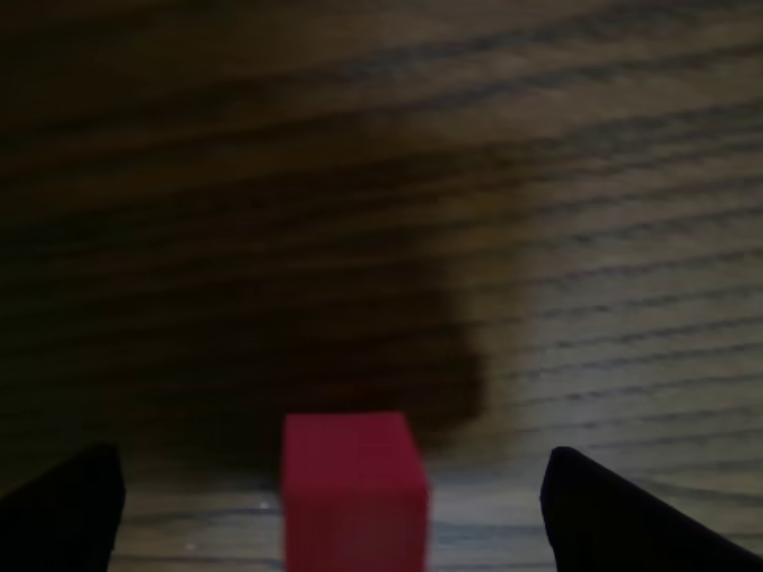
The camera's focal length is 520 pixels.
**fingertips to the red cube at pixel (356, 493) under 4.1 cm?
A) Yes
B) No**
A

